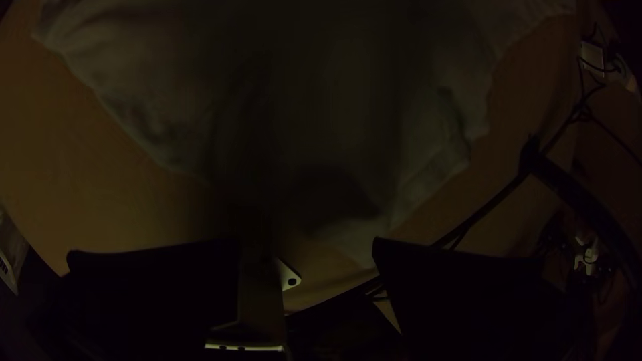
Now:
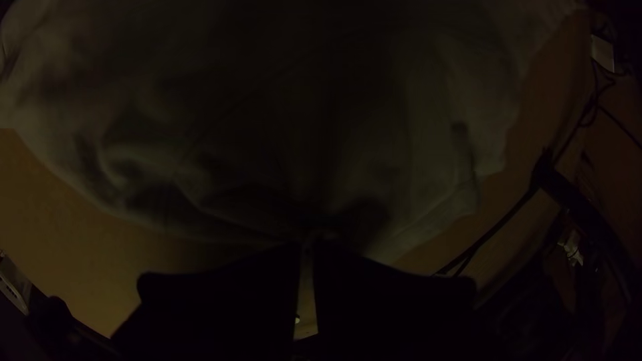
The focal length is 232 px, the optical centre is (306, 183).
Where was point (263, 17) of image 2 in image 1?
out of view
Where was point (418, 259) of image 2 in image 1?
[416, 222]
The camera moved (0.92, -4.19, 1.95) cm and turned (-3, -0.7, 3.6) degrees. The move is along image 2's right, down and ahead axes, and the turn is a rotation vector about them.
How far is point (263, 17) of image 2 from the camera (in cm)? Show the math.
Match in image 1: out of view, so can't triangulate
Depth by eye ≈ 5.7 cm
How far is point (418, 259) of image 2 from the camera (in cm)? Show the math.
Match in image 1: (416, 222)
Lens distortion: too large to triangulate
Depth by eye ≈ 16.0 cm
